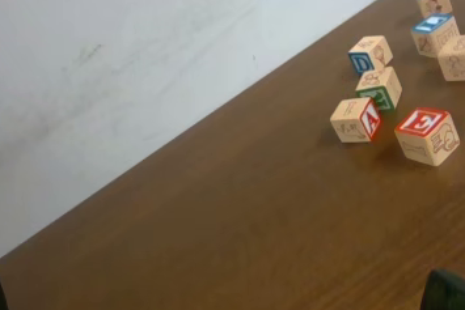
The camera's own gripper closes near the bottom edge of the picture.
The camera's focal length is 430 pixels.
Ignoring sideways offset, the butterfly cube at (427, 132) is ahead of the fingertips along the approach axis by 0.211 m.
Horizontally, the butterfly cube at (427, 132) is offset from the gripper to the right.
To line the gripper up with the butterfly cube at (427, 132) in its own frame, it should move 0.154 m right and 0.056 m down.
